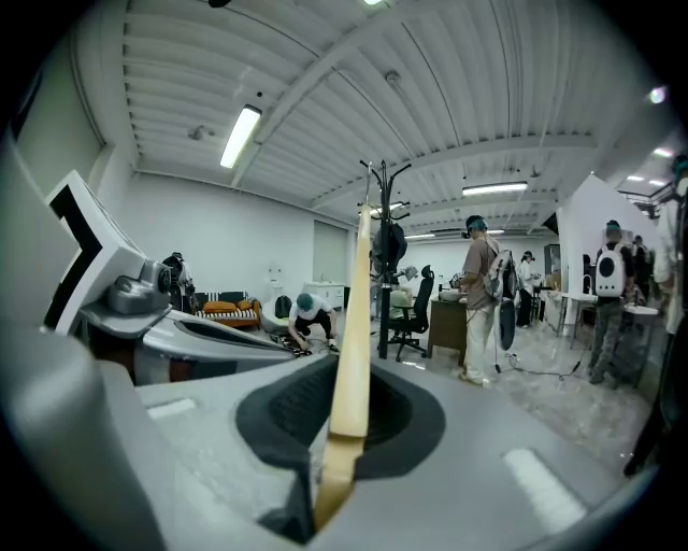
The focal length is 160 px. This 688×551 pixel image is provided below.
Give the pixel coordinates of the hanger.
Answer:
(353, 322)

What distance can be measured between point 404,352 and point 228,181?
168.24 inches

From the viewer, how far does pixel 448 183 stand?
107.84 inches

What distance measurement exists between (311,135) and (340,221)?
3113mm

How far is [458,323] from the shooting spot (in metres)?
1.640

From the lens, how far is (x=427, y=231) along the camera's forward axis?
203.93 inches

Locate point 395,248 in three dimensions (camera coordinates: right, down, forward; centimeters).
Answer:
(27.8, -14.9, 87.6)

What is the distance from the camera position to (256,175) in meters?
2.683

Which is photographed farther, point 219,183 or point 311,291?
point 311,291

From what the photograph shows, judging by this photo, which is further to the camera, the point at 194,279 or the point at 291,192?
the point at 291,192

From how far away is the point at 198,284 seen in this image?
2.430m

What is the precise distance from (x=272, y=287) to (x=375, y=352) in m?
2.472

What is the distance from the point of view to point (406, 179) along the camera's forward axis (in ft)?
9.256

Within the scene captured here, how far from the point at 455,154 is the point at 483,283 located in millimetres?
1915

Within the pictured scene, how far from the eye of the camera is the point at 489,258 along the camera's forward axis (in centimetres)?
120.6

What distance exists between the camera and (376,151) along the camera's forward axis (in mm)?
2146

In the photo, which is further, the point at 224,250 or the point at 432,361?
the point at 224,250

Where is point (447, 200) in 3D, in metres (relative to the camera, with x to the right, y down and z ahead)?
(2.581, -1.865, 3.489)
